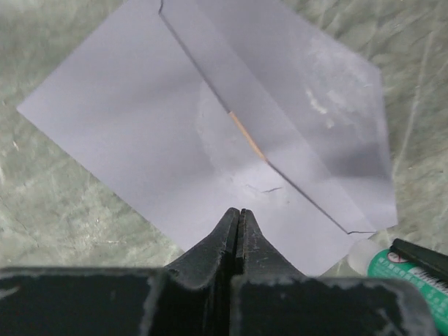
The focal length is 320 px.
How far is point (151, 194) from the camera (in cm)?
20.0
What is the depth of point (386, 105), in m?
0.212
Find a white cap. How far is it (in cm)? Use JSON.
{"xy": [365, 249], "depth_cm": 15.6}
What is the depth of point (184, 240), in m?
0.216
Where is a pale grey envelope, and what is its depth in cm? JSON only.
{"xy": [126, 106], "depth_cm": 18.1}
